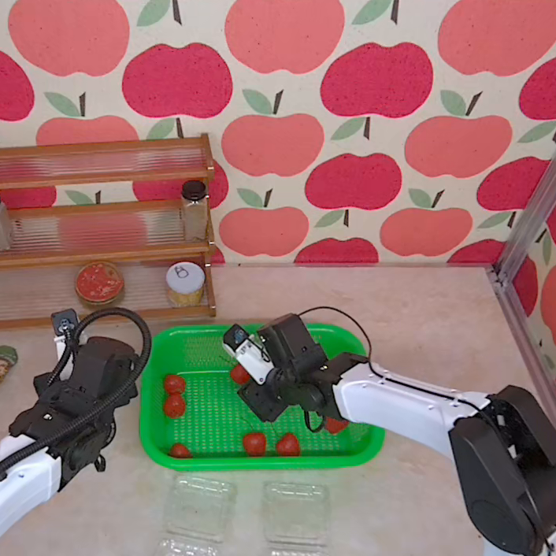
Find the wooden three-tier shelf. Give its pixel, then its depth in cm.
(76, 231), 118.4 cm
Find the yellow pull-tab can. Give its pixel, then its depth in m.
(186, 281), 1.125 m
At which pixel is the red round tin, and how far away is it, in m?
(98, 286), 1.140 m
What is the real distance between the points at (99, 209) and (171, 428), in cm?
46.6
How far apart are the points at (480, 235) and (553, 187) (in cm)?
16.2
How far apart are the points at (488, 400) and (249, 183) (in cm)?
69.2
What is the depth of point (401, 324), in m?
1.14
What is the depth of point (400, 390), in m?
0.62
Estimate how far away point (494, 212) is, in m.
1.17
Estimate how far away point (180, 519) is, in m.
0.89
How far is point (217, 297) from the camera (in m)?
1.17
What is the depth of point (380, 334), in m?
1.13
